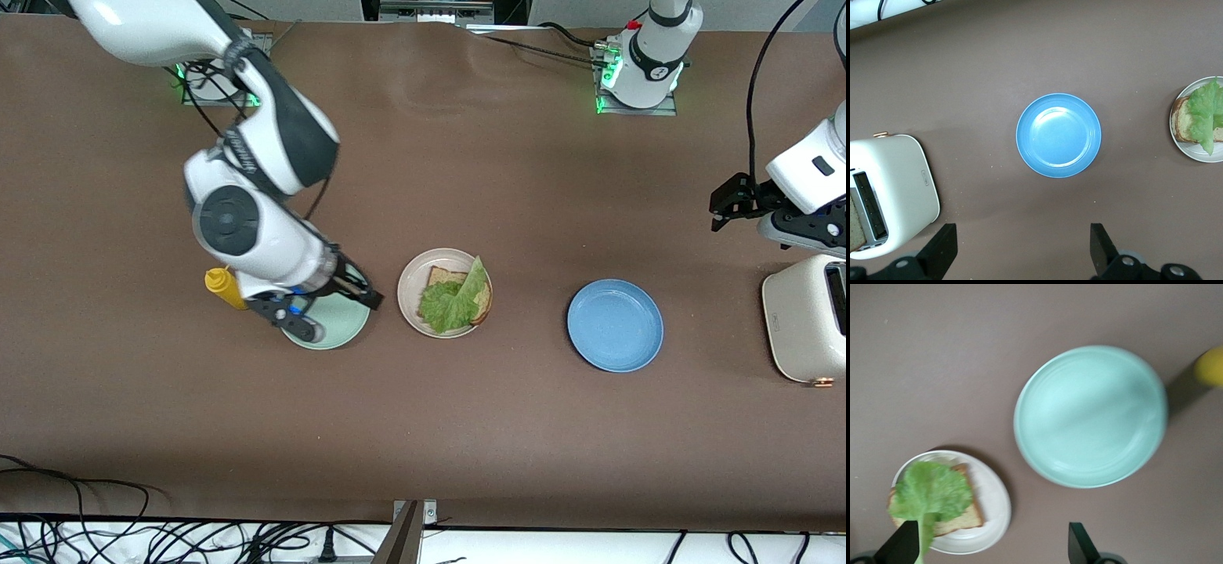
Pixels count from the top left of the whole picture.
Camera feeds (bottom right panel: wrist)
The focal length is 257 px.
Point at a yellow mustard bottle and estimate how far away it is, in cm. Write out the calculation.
Pixel: (1210, 364)
Edges: (1208, 350), (1208, 385)
Size in the image = 385 − 350 = 35 px
Real size ≈ 4.3 cm
Depth = focal length × real size / size in the image = 257 × 4.3 / 35 = 31.6 cm
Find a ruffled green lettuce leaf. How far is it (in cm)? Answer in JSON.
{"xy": [930, 490], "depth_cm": 38.7}
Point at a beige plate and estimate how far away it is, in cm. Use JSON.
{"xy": [995, 509], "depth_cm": 43.1}
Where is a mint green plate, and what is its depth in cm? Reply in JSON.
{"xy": [1091, 415], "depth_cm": 36.3}
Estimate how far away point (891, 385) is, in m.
0.39
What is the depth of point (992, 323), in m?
0.34
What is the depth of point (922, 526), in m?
0.39
